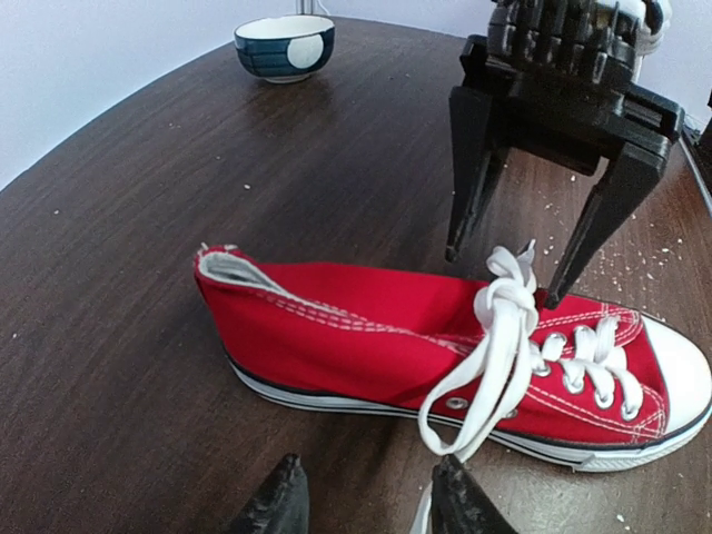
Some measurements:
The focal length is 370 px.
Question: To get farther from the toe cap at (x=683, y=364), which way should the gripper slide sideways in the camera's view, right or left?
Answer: Left.

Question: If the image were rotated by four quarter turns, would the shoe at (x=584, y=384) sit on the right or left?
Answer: Right.

